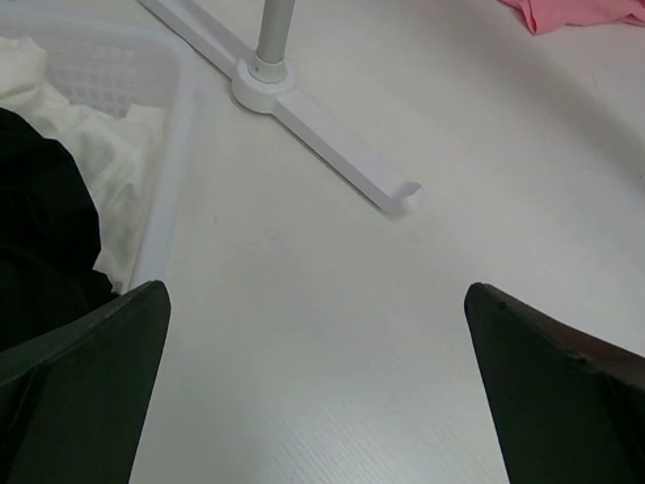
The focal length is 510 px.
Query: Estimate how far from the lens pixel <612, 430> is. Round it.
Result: 0.08 m.
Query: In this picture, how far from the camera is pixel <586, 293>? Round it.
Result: 0.45 m.
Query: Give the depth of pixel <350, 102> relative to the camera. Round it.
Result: 0.50 m.
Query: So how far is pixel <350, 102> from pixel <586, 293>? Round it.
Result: 0.28 m.
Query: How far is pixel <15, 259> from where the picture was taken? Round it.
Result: 0.24 m.
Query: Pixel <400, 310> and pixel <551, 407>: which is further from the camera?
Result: Pixel <400, 310>.
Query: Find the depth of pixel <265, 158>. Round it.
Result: 0.46 m.
